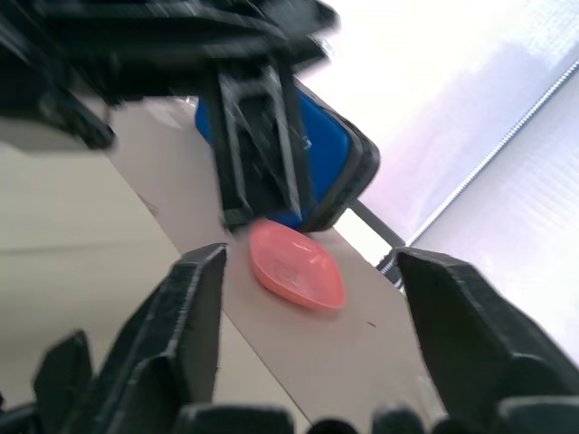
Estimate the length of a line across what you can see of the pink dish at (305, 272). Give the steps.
Real size: about 15.1 cm
Edge pixels: (249, 244), (345, 292)
Size in the image = sqrt((345 - 249)^2 + (292 - 244)^2) = 107 px
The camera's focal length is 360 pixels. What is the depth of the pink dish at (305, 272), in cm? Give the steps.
Distance from the camera = focal length * real size / size in the image = 360 * 15.1 / 107 = 50.8 cm
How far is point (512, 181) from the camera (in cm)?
76.4
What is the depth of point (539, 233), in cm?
73.9
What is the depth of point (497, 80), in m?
0.777
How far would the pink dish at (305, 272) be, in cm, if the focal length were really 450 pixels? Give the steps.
Distance from the camera = focal length * real size / size in the image = 450 * 15.1 / 107 = 63.5 cm
